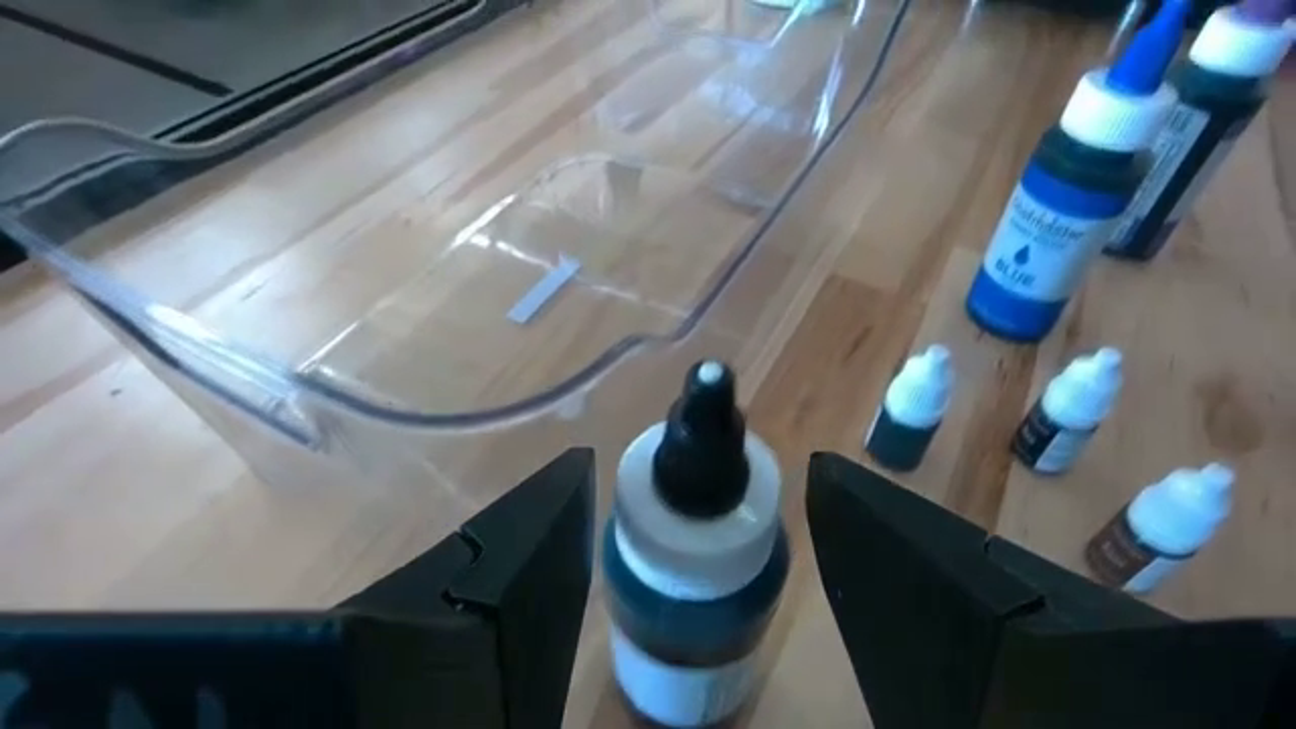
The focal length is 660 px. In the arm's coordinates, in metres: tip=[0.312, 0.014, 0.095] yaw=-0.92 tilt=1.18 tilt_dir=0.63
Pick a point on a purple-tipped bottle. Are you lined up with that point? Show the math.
Purple-tipped bottle: at (1222, 77)
Going straight down, the gripper lands at: (712, 485)
Error right in the picture ≈ 0.202 m
Error up in the picture ≈ 0.187 m
Picture right, in the arm's axes = (cos(yaw), sin(yaw)) = (cos(-0.92), sin(-0.92)) = (0.606, -0.796)
Picture up, in the arm's axes = (-sin(yaw), cos(yaw)) = (0.796, 0.606)
Move = error right · picture right + error up · picture up = 0.202 · (0.606, -0.796) + 0.187 · (0.796, 0.606) = (0.271, -0.047) m
New position = tip + move = (0.312, 0.014) + (0.271, -0.047) = (0.583, -0.033) m
Length of the move = √(0.271² + (-0.047)²) = 0.275 m
Lined up (within 0.02 m)? 0.275 ≥ 0.02, so no
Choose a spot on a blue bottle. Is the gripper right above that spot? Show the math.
Blue bottle: at (1086, 169)
Going straight down, the gripper lands at: (712, 485)
Error right in the picture ≈ 0.132 m
Error up in the picture ≈ 0.135 m
Picture right, in the arm's axes = (cos(yaw), sin(yaw)) = (cos(-0.92), sin(-0.92)) = (0.606, -0.796)
Picture up, in the arm's axes = (-sin(yaw), cos(yaw)) = (0.796, 0.606)
Move = error right · picture right + error up · picture up = 0.132 · (0.606, -0.796) + 0.135 · (0.796, 0.606) = (0.187, -0.023) m
New position = tip + move = (0.312, 0.014) + (0.187, -0.023) = (0.499, -0.009) m
Length of the move = √(0.187² + (-0.023)²) = 0.188 m
Lined up (within 0.02 m)? 0.188 ≥ 0.02, so no
